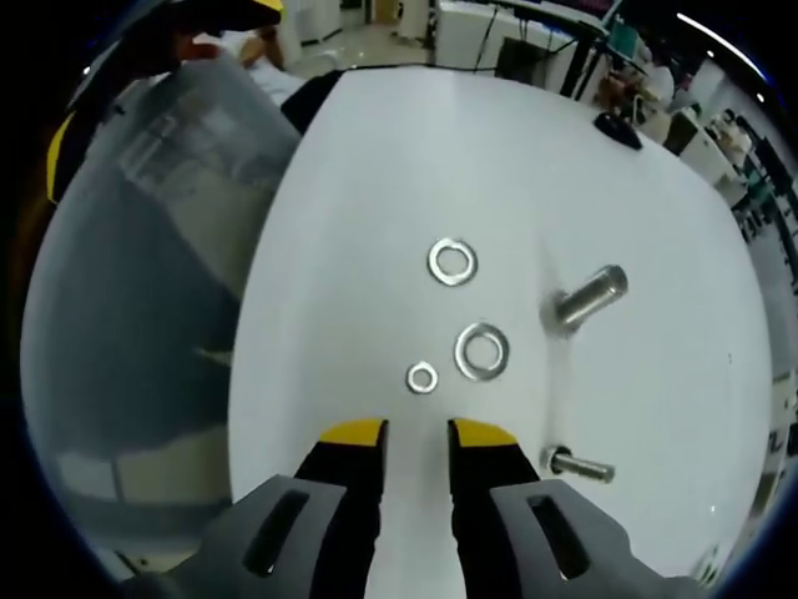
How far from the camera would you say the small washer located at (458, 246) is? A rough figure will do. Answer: 7 in
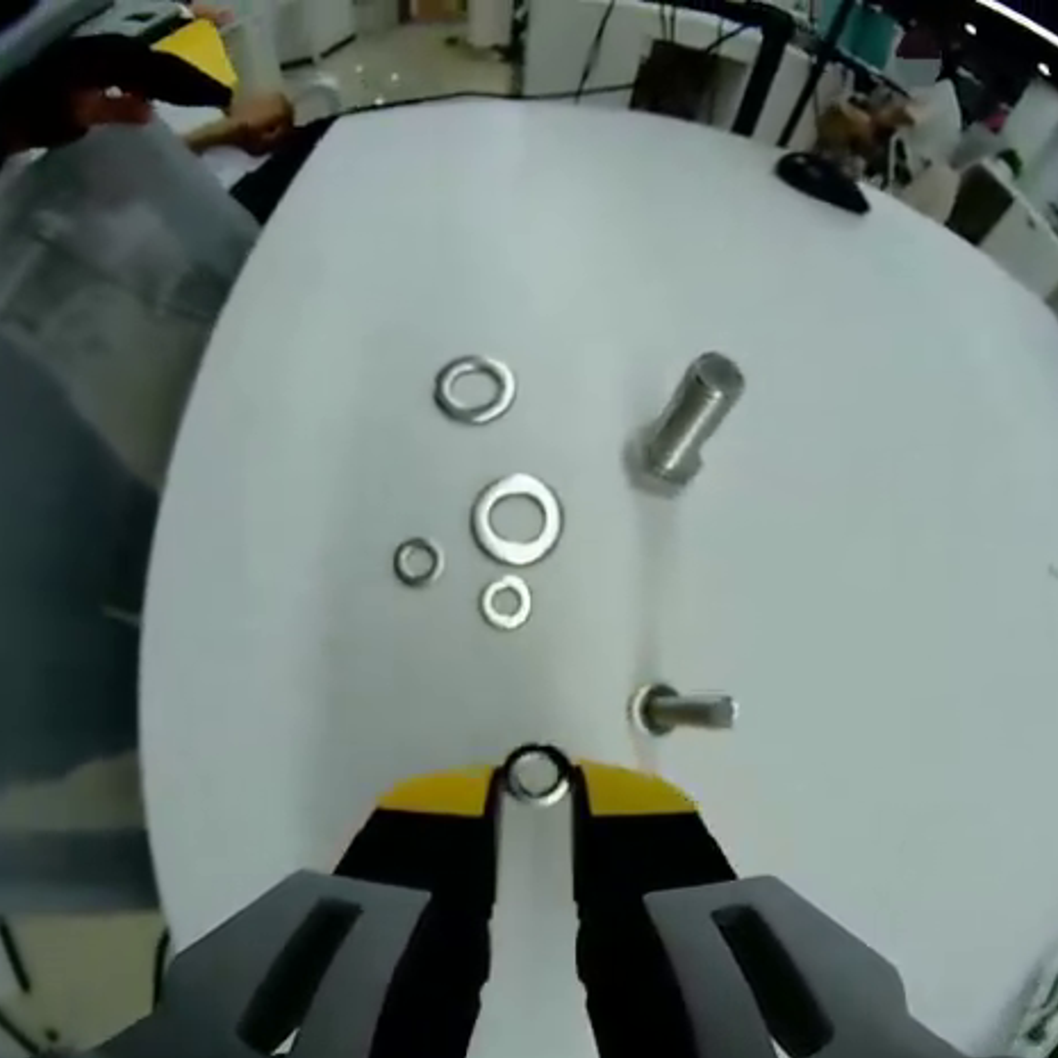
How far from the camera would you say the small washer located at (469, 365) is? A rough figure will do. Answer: 8 in
